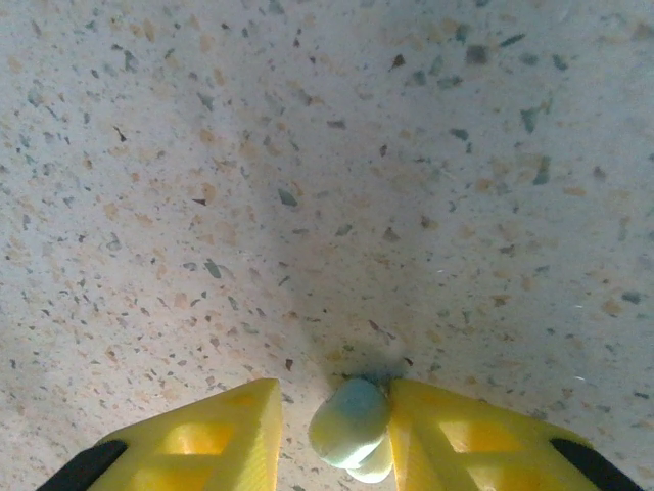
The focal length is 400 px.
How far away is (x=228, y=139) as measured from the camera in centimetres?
7.7

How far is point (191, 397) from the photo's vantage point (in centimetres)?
11.4

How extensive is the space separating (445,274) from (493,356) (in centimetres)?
2.1

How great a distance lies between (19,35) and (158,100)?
0.033 metres

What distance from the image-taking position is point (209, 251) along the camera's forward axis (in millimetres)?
90

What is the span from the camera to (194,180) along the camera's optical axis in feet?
0.272

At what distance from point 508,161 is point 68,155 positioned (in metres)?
0.092

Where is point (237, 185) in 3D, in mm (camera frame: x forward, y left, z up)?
(81, 18, 13)

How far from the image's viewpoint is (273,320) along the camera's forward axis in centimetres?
9.3

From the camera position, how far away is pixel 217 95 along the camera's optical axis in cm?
7.4

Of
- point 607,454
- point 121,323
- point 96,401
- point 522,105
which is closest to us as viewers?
point 522,105

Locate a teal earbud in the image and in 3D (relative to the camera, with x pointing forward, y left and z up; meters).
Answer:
(351, 421), at (0.083, -0.005, -0.036)

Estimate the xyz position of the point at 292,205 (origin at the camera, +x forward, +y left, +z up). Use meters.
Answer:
(0.079, 0.007, 0.009)

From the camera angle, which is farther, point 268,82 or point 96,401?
point 96,401

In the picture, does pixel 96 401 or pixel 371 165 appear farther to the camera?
pixel 96 401

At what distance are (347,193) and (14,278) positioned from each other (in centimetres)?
10.4

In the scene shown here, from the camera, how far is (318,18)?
2.50 inches

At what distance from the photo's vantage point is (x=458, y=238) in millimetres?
72
